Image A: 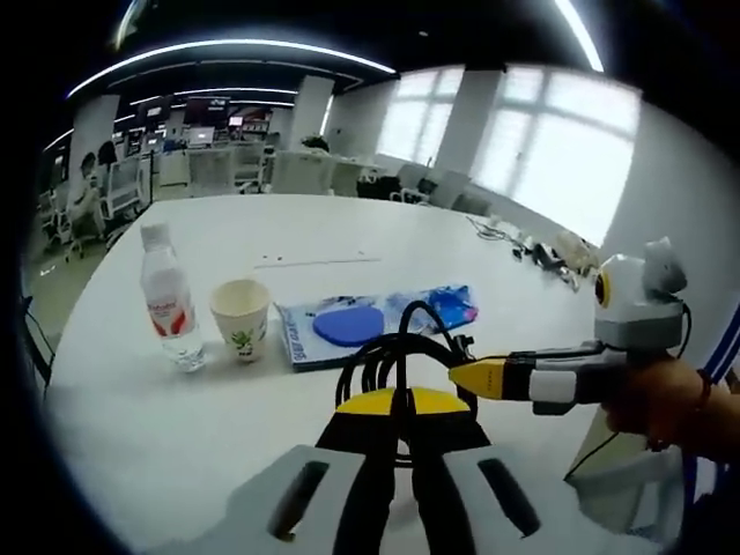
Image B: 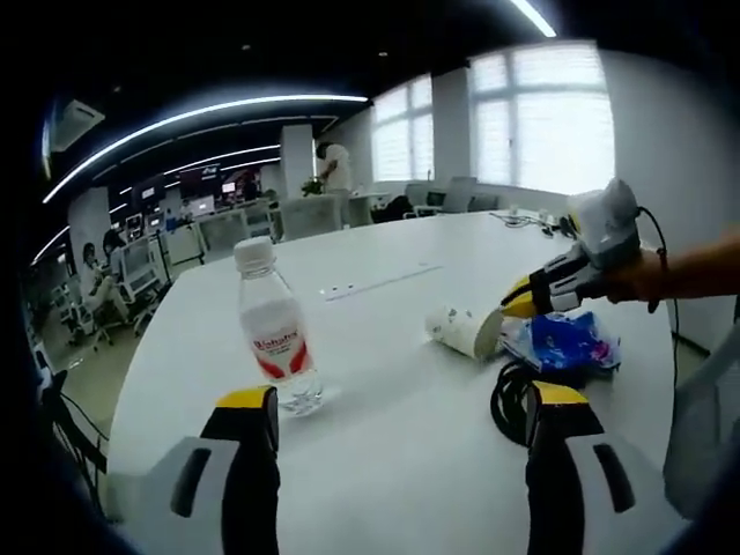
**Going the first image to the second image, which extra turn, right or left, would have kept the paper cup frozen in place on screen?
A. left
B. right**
B. right

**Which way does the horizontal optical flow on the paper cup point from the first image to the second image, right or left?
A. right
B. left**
A. right

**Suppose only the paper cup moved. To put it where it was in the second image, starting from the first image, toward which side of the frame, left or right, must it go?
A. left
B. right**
B. right

